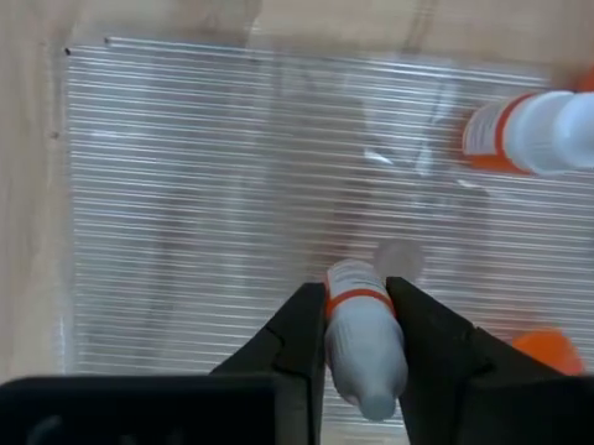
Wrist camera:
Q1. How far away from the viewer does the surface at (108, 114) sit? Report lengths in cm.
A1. Roughly 11.7 cm.

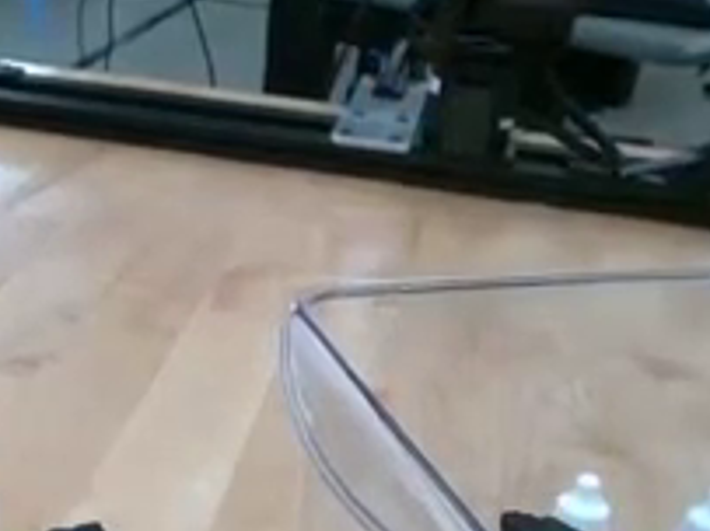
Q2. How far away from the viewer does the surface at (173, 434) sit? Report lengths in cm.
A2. Roughly 41.3 cm.

